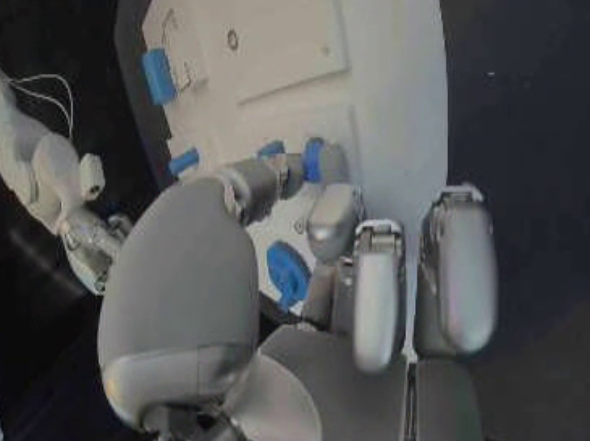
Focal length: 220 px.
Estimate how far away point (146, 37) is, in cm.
28.1
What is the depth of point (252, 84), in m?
0.158
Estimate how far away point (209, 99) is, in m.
0.214
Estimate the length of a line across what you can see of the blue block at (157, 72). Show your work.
Real span ≈ 6.2 cm
Endpoints: (151, 51), (166, 102)
Span in the image = √((166 - 151)² + (102 - 51)²) = 53 px
